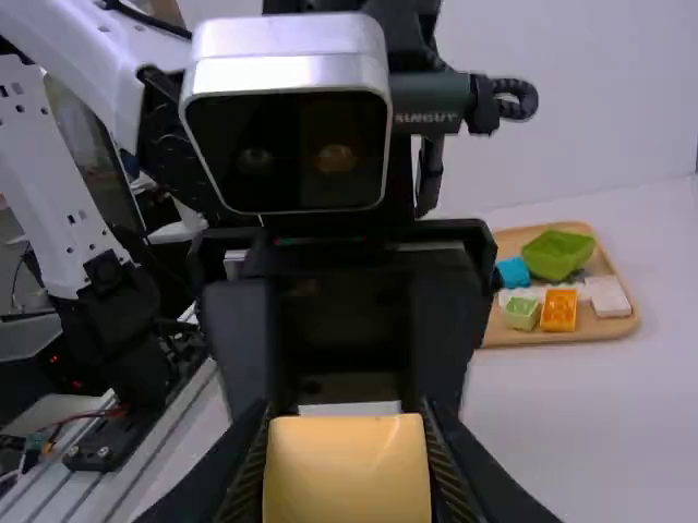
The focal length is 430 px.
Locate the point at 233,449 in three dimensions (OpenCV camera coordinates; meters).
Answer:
(-0.019, 0.030, 0.070)

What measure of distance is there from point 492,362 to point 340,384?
325 mm

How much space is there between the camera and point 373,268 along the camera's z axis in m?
0.127

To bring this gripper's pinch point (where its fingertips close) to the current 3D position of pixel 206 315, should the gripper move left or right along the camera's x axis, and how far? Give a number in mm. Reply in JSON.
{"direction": "left", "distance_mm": 41}

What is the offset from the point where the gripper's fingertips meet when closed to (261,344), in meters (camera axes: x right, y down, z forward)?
(-0.024, -0.014, 0.019)

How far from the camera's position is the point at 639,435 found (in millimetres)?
326

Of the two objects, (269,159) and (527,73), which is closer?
(269,159)

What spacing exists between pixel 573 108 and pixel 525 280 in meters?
0.345

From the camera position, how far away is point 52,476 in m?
0.419

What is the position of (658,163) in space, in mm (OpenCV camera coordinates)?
(501, -167, 689)

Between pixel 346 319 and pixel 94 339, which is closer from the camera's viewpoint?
pixel 346 319

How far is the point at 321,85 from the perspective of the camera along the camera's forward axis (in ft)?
0.274

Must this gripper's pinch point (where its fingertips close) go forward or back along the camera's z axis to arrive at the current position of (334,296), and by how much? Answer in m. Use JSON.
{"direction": "forward", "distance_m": 0.038}

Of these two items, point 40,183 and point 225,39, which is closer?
point 225,39

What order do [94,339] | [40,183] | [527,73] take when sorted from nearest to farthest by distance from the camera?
1. [40,183]
2. [94,339]
3. [527,73]

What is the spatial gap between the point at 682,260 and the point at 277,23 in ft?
1.899

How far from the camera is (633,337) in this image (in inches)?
16.37

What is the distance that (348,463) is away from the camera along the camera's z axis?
0.080m

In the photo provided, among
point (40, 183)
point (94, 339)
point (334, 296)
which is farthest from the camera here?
point (94, 339)

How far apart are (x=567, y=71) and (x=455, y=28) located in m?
0.186

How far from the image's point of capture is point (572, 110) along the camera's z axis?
680 mm

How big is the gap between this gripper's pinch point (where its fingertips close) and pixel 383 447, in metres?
0.015

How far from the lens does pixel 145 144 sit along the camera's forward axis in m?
0.214

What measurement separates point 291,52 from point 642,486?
0.357 metres

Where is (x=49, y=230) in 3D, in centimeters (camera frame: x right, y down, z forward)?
(-25.1, -3.0, 35.4)

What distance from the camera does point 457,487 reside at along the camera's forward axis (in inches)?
2.75

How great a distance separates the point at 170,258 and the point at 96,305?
90.6 cm
